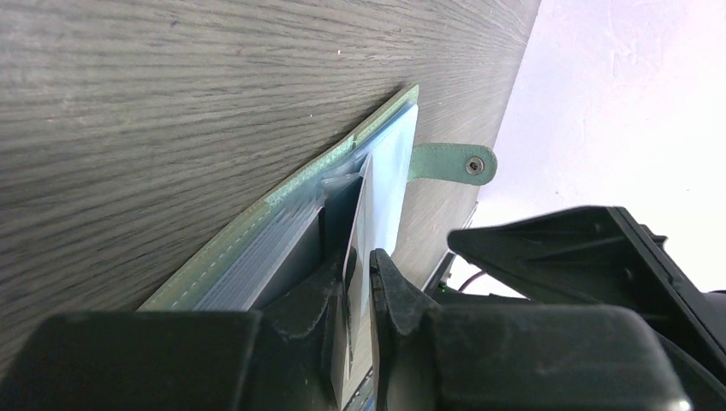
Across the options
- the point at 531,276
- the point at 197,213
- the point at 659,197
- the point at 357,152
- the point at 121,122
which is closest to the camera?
the point at 121,122

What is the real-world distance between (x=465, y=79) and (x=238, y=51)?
9.20 inches

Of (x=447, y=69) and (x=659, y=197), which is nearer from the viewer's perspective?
(x=447, y=69)

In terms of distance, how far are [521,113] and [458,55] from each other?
18.30 inches

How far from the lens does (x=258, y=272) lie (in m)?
0.10

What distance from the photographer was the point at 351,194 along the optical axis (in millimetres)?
143

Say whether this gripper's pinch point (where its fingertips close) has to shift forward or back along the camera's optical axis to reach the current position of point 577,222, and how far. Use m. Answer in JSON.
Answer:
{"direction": "forward", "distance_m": 0.034}

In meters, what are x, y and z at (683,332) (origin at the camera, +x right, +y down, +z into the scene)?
(0.116, 0.045, 0.133)

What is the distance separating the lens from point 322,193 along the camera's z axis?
12.5 cm

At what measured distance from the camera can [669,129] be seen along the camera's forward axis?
560 mm

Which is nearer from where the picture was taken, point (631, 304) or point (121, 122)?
point (121, 122)

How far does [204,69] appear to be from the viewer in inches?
2.78

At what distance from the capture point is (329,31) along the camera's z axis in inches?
4.04

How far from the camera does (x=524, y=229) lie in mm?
190

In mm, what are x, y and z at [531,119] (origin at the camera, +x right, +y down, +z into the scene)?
(293, -154, 639)

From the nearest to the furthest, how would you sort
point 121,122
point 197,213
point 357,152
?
point 121,122, point 197,213, point 357,152

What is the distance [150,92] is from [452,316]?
6.1cm

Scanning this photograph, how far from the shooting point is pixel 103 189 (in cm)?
6.1

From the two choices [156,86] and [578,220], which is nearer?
[156,86]

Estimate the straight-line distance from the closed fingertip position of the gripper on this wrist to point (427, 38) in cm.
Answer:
10.6

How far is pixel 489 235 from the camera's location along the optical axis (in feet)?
0.63

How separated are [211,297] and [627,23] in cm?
69.0

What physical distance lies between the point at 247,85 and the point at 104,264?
46mm

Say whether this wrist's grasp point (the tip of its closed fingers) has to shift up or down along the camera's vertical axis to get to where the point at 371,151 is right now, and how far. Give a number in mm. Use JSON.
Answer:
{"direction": "up", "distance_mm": 40}

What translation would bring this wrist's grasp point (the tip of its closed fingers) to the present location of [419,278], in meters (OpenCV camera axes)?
(0.064, 0.059, 0.253)

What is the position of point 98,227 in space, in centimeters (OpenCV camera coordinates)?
(-4.5, 0.3, 6.2)

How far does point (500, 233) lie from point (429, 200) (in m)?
0.12
